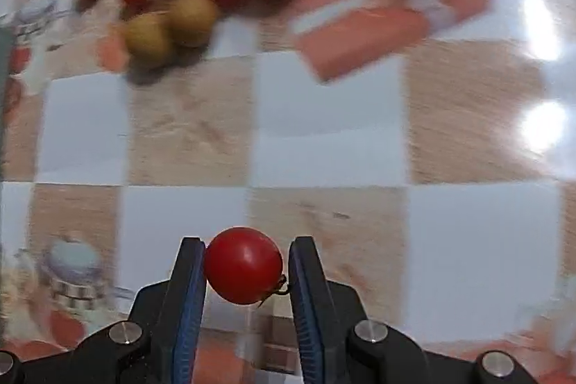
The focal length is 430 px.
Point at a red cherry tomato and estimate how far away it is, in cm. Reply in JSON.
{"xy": [243, 265], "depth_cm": 11.6}
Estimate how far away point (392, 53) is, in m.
0.176
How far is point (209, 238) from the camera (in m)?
0.184
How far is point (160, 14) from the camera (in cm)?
20.2
